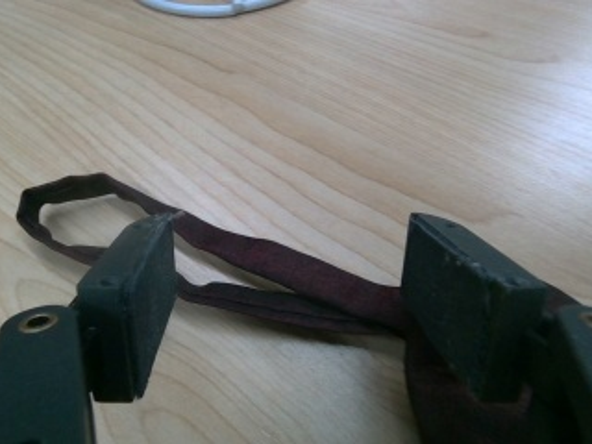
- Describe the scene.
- A dark maroon fabric item with a long looped strap lies on a light wood-grain surface. Two dark gripper fingers reach in from the lower left and lower right. Part of a white, curved, ring-like object shows at the top edge.
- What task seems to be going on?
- Possibly picking up a fabric item
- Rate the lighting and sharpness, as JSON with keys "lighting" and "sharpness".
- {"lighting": "moderate, with a brighter glare at the upper right", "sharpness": "slightly soft"}
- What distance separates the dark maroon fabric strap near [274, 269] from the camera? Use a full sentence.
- The image puts the dark maroon fabric strap near [274, 269] at a depth of 13.5 centimeters.
